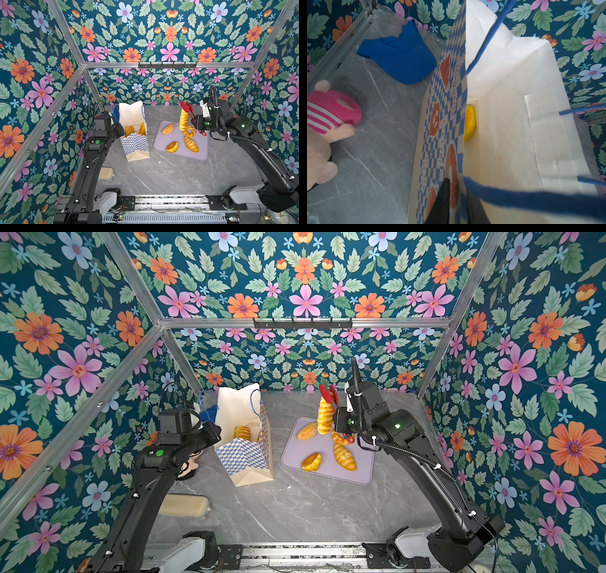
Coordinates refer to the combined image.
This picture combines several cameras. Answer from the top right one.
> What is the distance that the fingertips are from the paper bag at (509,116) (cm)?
16.3 centimeters, roughly.
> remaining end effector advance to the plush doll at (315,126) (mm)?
123 millimeters along the approach axis.
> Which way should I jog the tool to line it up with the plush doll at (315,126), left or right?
Should be left.
